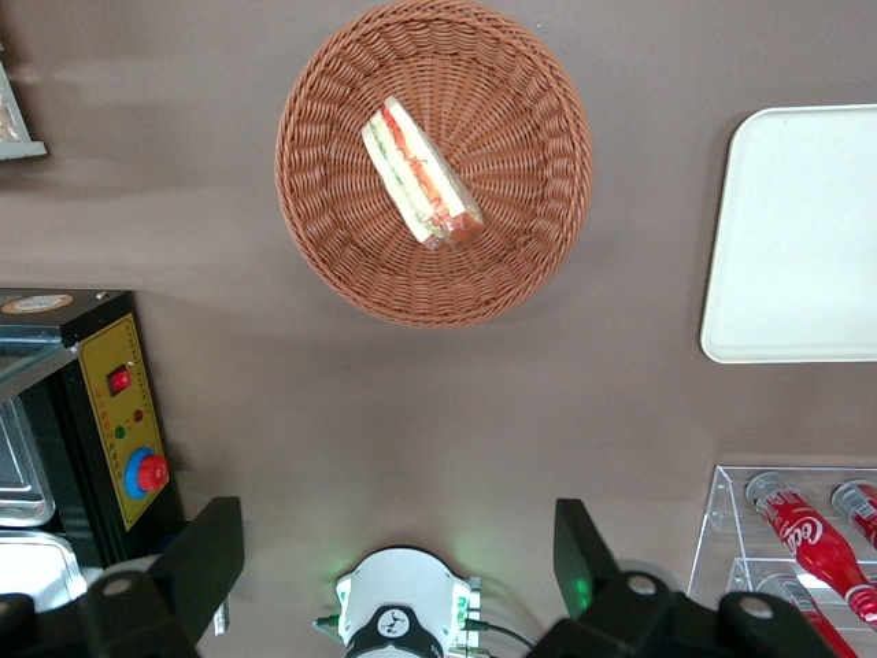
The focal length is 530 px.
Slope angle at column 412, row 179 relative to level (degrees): 43
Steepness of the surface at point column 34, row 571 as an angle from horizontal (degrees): 2
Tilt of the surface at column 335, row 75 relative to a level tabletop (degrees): 63
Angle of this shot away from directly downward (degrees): 21
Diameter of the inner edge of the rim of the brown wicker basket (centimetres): 27.3
